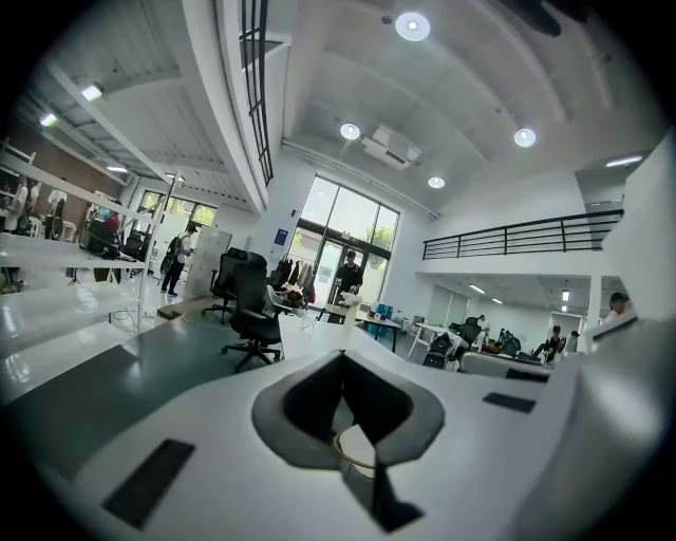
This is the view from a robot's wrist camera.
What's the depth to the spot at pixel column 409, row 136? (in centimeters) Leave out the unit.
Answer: 360.9
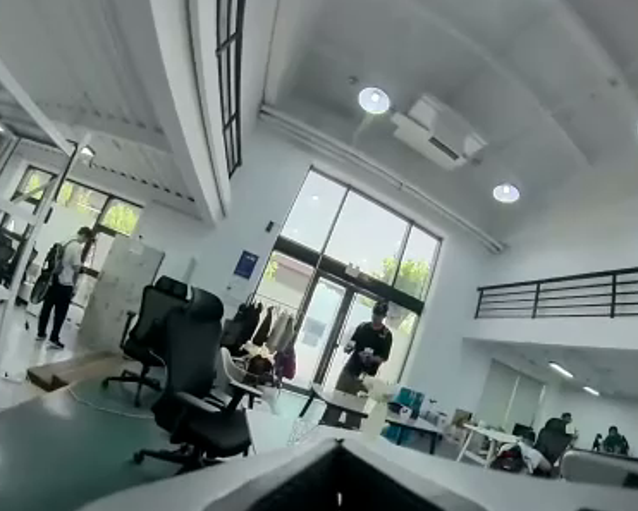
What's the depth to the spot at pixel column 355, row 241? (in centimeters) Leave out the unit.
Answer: 542.3
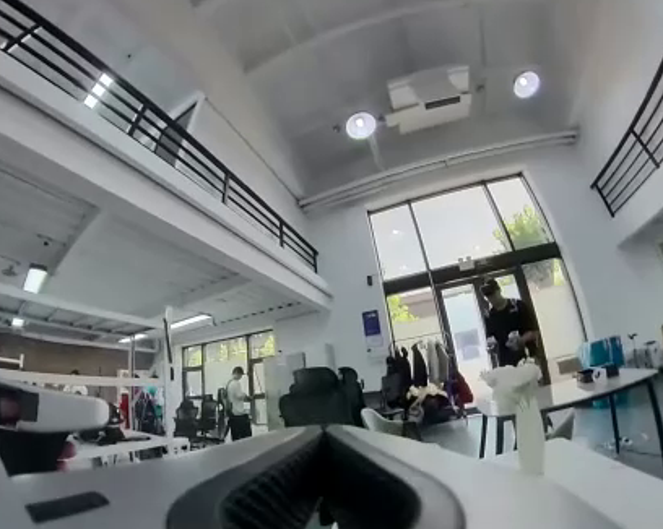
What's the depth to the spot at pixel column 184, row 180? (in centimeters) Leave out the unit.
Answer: 195.8
